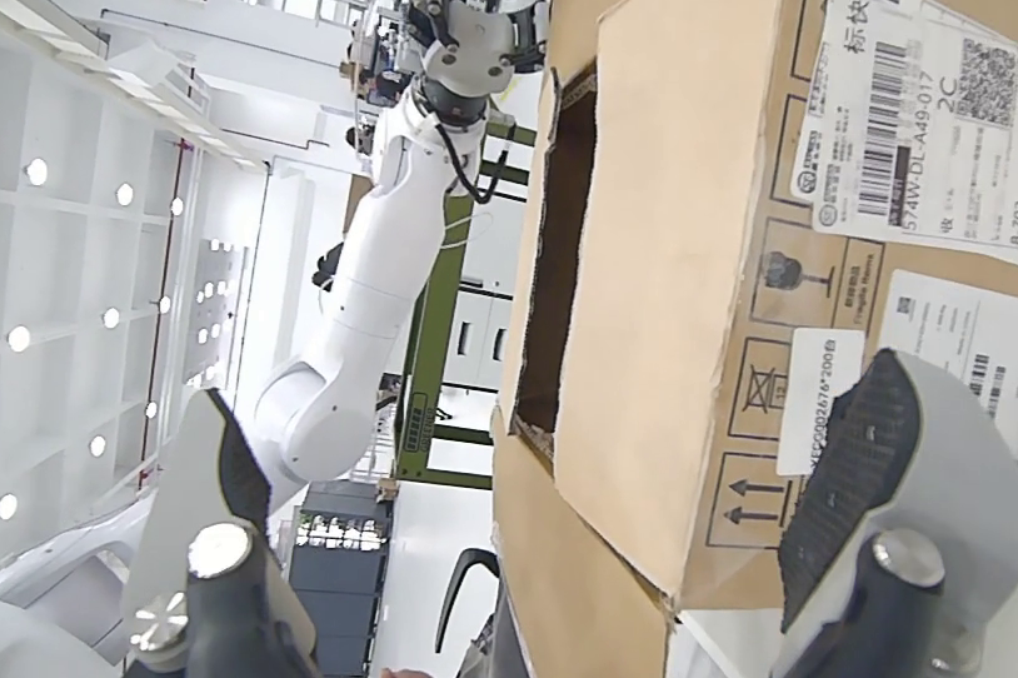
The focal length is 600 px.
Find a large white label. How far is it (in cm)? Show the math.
Position in the image: (937, 134)
Edges: (921, 244), (968, 20)
Apparent size = sqrt((968 - 921)^2 + (244 - 20)^2) = 229 px
Actual size ≈ 7.7 cm
Depth = focal length * actual size / apparent size = 600 * 7.7 / 229 = 20.2 cm
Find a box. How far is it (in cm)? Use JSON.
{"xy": [748, 217], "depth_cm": 18.0}
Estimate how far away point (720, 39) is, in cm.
19.6
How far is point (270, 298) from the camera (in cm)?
656.9
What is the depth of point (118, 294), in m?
6.227
